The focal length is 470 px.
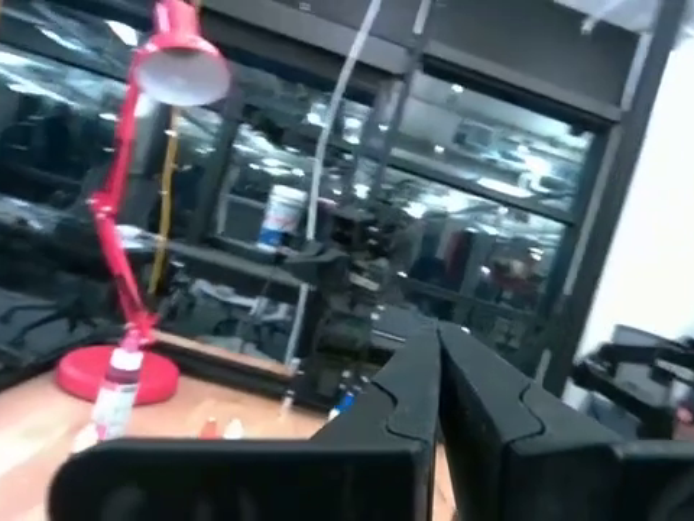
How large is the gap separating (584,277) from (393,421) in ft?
2.39

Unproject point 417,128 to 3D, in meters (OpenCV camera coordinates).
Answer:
(0.391, -0.734, 2.578)

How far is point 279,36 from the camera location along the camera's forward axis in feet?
5.42

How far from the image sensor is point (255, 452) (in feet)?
0.11

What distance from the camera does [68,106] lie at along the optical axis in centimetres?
258.4

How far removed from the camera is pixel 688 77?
1.94 m

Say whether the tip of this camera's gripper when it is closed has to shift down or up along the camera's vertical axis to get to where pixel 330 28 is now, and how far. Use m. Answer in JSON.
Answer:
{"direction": "up", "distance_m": 0.828}

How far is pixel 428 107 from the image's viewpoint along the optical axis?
2559 mm

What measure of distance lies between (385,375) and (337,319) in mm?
628

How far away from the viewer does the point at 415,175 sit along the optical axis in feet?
8.55

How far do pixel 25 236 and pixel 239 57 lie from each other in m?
0.90

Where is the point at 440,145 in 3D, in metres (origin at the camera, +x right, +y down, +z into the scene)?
(0.521, -0.640, 2.573)

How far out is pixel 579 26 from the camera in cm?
200.3

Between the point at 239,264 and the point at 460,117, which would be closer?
the point at 239,264

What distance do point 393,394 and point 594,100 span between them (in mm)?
2333

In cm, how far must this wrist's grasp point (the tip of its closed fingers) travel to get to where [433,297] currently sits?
261.7

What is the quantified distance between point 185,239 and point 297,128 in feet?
2.01

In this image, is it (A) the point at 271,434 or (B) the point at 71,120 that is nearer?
(A) the point at 271,434

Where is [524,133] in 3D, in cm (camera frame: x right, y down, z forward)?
(98.4, -70.4, 251.7)

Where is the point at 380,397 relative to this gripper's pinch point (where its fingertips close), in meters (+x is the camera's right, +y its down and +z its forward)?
(-0.017, 0.000, -0.039)

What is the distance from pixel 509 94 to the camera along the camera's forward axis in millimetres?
1994

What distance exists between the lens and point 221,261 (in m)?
1.04

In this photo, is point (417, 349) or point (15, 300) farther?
point (15, 300)

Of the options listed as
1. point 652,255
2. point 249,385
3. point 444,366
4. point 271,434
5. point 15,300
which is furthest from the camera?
point 15,300

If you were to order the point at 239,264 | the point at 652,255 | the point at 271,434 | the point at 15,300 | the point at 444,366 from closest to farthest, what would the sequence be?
the point at 444,366 → the point at 271,434 → the point at 239,264 → the point at 652,255 → the point at 15,300

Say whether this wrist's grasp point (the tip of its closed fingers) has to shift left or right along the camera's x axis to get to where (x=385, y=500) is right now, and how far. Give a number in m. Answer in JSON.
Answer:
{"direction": "left", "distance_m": 0.019}

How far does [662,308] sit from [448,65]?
1.49m
